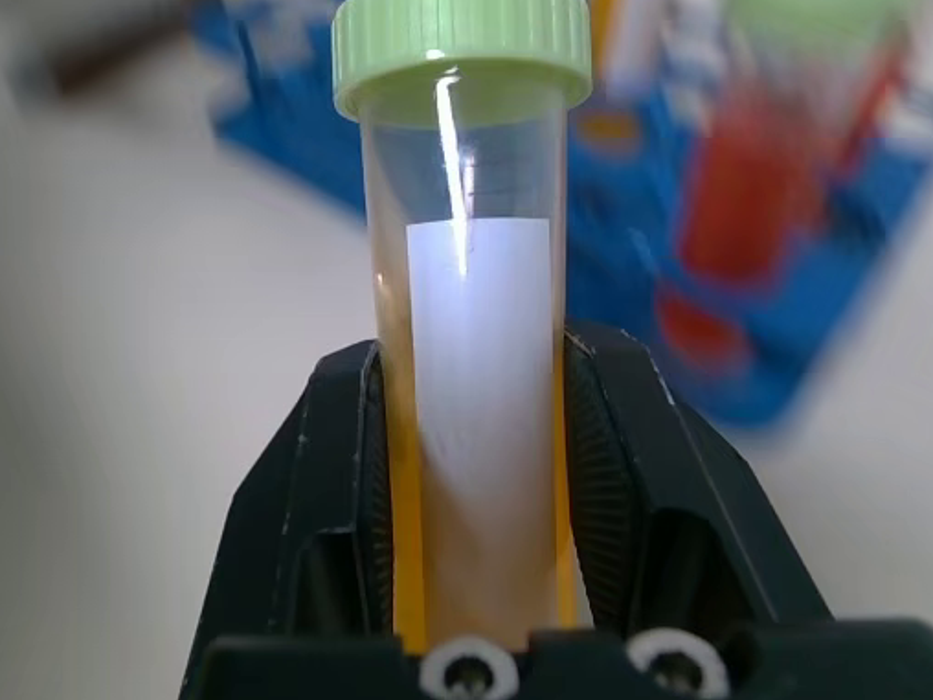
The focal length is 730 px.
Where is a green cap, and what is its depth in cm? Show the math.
Pixel: (441, 13)
Opposite edges: (333, 44), (588, 29)
Size in the image = √((588 − 333)² + (44 − 29)²) = 255 px
Physical size ≈ 3.1 cm
Depth = focal length × physical size ÷ size in the image = 730 × 3.1 ÷ 255 = 8.9 cm
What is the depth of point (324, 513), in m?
0.066
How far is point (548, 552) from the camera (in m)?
0.091
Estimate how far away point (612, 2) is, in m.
0.217
